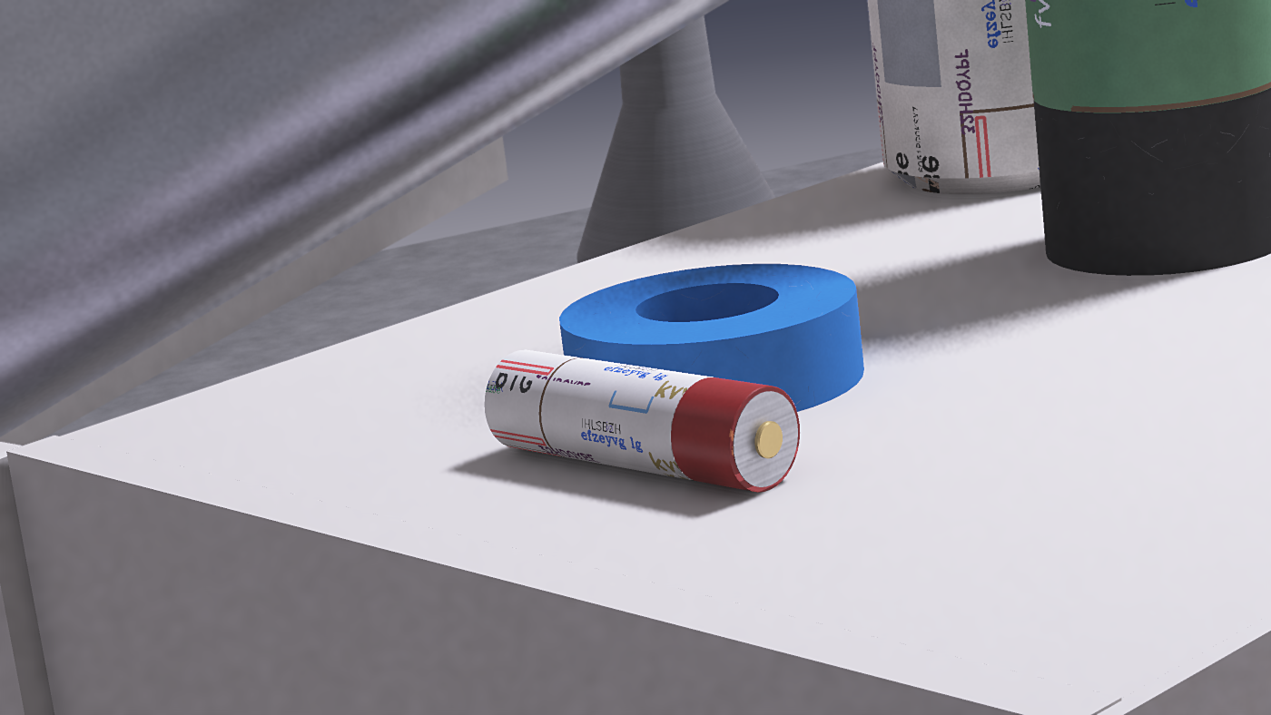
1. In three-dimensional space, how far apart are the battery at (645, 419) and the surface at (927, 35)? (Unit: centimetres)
Roughly 24.6 centimetres.
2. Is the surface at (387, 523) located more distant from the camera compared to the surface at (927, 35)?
Nope
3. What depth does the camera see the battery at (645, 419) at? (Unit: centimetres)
56.2 centimetres.
